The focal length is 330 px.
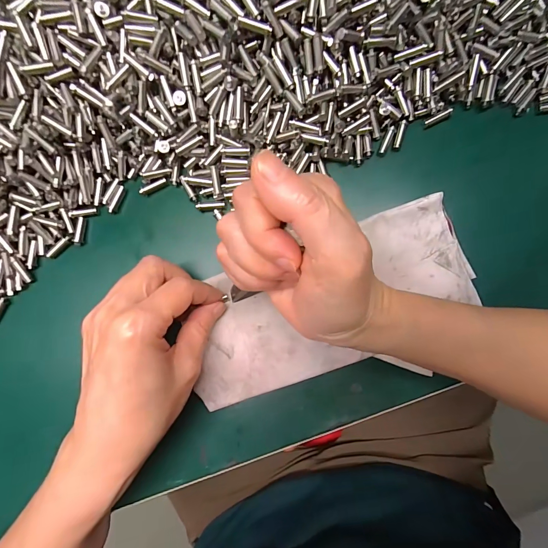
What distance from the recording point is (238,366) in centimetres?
22.9

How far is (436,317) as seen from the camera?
0.540 ft

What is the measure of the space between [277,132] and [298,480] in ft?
1.17

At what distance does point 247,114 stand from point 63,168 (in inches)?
5.33

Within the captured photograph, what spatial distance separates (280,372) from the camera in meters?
0.23

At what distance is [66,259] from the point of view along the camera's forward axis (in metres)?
0.25

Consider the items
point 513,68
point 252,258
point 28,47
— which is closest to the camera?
point 252,258

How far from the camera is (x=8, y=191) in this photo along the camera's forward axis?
23.5cm

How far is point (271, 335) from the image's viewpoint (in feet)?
0.75

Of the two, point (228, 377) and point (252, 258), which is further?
point (228, 377)

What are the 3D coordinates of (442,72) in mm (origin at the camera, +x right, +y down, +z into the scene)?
(113, -135, 224)

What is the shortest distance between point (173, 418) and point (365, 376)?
0.408 ft

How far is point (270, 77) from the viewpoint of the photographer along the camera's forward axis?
214 mm

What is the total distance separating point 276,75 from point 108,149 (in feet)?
0.42

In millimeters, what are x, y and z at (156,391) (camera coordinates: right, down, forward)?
(-61, 61, 175)

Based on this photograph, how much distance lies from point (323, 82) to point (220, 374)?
208 mm

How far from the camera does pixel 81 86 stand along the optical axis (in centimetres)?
22.0

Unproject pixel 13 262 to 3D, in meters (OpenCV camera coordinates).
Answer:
(-0.188, -0.009, 0.242)

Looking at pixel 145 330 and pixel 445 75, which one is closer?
pixel 145 330

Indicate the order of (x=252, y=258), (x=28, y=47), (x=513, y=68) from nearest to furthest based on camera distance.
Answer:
(x=252, y=258) → (x=28, y=47) → (x=513, y=68)

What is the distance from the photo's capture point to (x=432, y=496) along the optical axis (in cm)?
32.7

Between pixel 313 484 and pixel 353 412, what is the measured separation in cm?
18.4

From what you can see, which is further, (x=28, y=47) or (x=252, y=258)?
(x=28, y=47)
